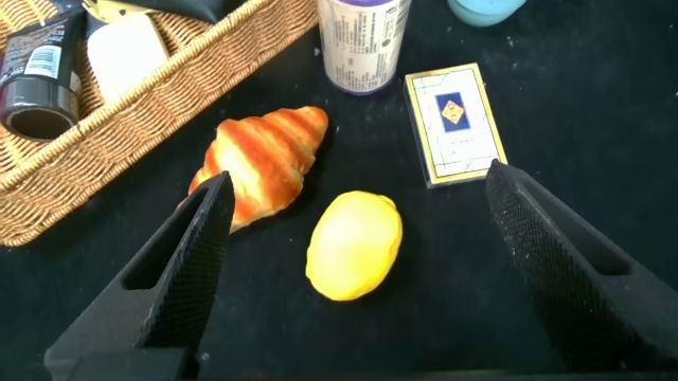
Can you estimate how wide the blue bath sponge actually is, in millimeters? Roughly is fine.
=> not visible
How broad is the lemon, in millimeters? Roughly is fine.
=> 57
